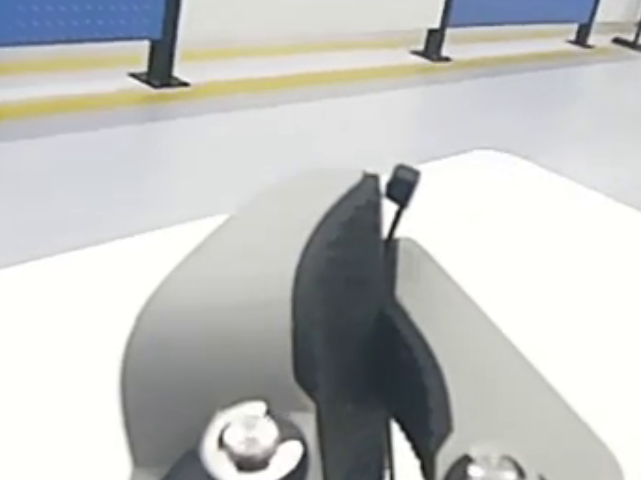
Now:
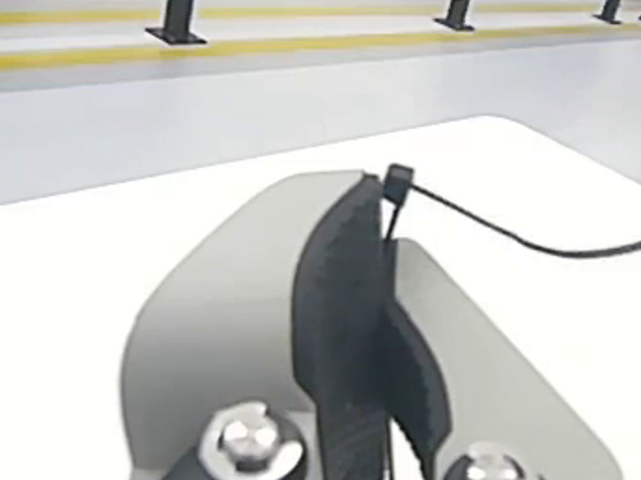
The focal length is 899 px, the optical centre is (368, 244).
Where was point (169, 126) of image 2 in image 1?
[156, 168]
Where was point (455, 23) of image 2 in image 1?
[432, 54]
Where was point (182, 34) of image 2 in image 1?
[165, 78]
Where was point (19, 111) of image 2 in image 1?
[8, 160]
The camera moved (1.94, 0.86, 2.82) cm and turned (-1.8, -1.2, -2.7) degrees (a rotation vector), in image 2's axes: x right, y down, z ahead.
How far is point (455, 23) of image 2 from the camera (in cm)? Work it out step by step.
Same point in image 1: (432, 54)
Lens distortion: small
Corrected for the turn = (432, 54) rotated by (1.8, 1.2, 2.7) degrees = (461, 28)
Parallax in x = 461 - 455 = 6 px, too small to triangulate
Depth ≈ 354.5 cm
